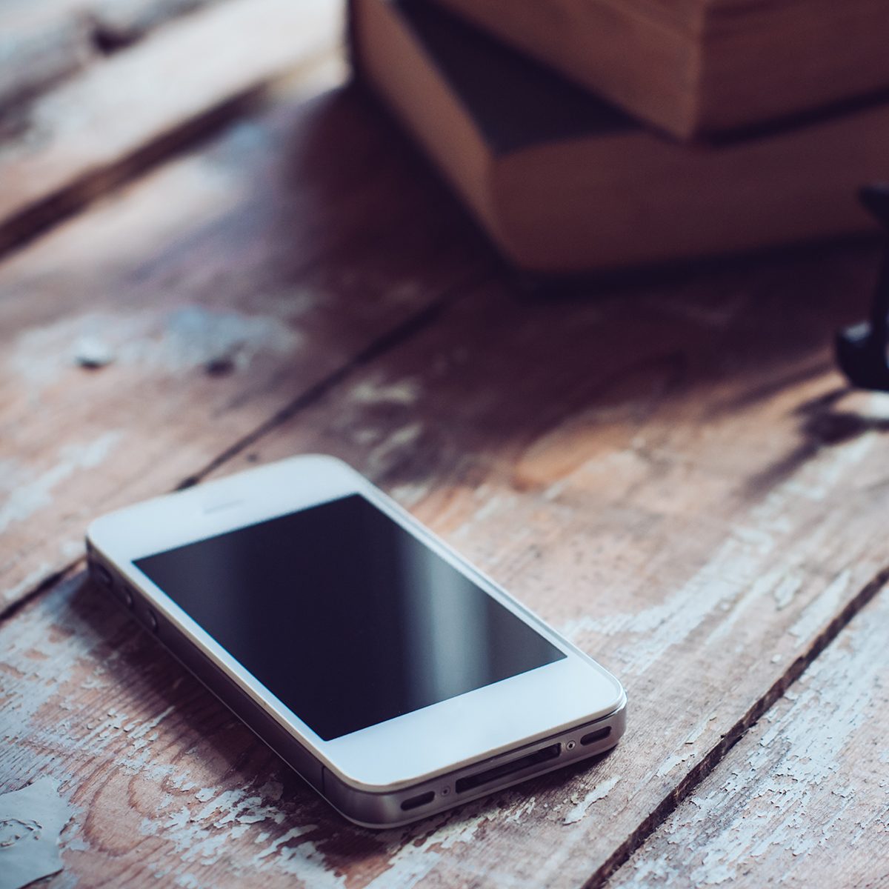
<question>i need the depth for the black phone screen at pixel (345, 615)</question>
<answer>The depth of the black phone screen at pixel (345, 615) is 396 mm.</answer>
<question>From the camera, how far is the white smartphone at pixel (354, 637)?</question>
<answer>Looking through the camera, the white smartphone at pixel (354, 637) is about 389 mm away.</answer>
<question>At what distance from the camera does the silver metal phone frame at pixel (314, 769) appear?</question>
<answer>The silver metal phone frame at pixel (314, 769) appears at a camera distance of 364 mm.</answer>
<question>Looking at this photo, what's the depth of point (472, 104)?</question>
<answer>From the viewpoint of this photo, point (472, 104) is 541 mm away.</answer>
